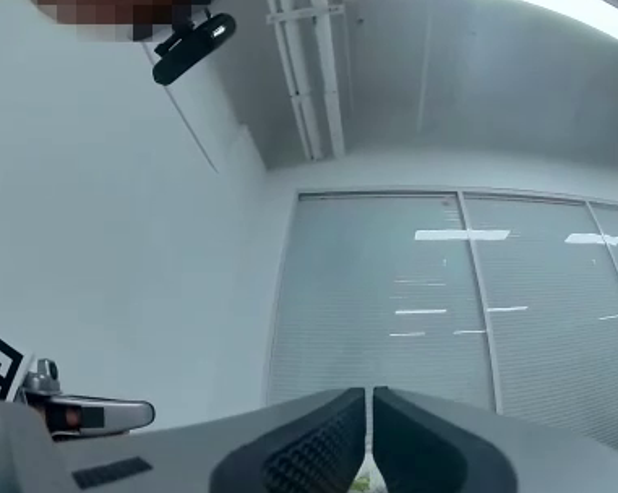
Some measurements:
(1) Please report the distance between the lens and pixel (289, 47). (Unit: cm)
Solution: That's 118.8 centimetres.
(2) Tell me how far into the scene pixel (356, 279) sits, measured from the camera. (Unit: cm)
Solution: Pixel (356, 279) sits about 127.0 centimetres away.
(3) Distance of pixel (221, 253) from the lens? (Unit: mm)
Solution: Depth: 1316 millimetres.
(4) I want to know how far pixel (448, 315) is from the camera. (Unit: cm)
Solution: It's 104.2 centimetres away.
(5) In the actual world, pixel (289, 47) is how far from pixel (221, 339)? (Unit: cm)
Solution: roughly 158.7 centimetres
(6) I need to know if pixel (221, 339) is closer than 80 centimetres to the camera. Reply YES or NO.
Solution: NO
